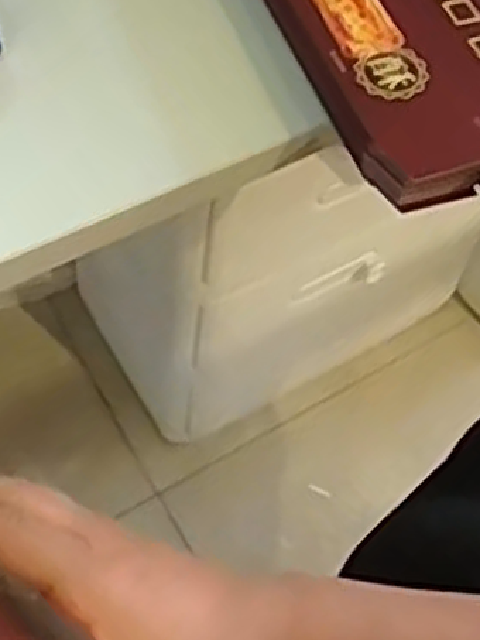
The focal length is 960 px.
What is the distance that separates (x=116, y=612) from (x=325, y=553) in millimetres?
875

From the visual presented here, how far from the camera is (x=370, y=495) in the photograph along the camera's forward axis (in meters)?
1.279

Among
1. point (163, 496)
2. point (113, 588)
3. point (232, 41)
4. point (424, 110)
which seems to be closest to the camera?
point (113, 588)

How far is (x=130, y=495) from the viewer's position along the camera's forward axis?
1.238 metres

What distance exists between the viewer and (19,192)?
0.502m

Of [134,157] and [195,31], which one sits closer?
[134,157]

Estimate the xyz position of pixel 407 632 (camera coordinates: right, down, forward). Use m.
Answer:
(0.067, 0.123, 0.411)

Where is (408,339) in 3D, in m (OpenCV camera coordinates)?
(0.240, 0.026, 1.396)

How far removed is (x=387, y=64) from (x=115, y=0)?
0.622ft

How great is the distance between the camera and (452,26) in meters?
0.524

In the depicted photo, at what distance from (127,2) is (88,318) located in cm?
80.9

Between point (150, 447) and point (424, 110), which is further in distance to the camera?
point (150, 447)

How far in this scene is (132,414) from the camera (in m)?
1.288

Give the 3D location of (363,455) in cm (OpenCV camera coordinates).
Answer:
(16.1, 17.3, 130.4)

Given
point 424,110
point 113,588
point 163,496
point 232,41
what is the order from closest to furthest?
1. point 113,588
2. point 424,110
3. point 232,41
4. point 163,496

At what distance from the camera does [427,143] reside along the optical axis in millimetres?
484

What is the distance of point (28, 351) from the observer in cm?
132.3

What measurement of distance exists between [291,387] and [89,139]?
0.819 meters

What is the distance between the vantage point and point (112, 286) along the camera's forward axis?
110.6cm

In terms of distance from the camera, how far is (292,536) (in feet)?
4.028

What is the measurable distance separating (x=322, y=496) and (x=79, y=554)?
900 millimetres

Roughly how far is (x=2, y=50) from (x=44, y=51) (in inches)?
1.00

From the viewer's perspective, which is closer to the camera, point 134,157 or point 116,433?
point 134,157
